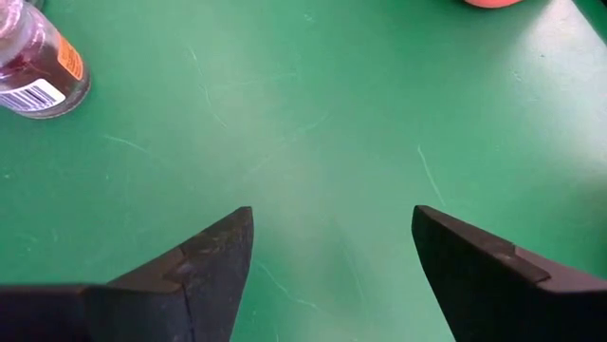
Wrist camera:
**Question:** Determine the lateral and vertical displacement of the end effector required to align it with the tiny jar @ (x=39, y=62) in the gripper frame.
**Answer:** Left by 0.120 metres, up by 0.053 metres.

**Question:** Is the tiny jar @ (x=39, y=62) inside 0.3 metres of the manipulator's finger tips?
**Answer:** Yes.

